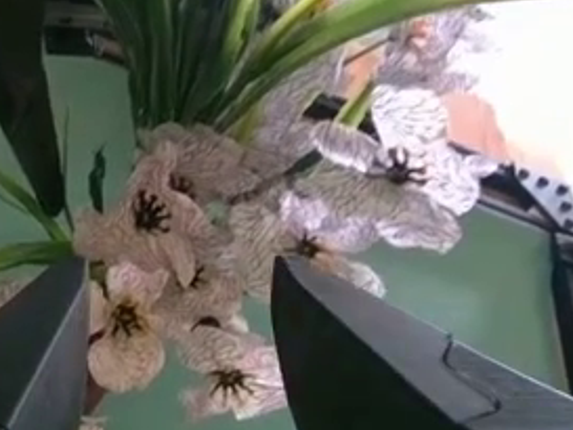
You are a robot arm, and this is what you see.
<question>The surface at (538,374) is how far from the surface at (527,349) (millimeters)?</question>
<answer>around 20 mm</answer>
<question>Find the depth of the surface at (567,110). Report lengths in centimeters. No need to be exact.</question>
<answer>around 257 cm</answer>
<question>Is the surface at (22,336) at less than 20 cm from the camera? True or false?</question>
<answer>true</answer>
